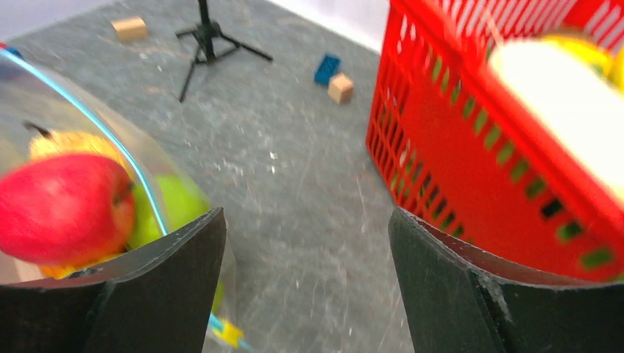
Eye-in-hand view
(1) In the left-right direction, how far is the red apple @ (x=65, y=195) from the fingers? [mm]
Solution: Left by 137 millimeters
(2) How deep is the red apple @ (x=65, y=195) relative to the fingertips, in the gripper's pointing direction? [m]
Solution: 0.024 meters
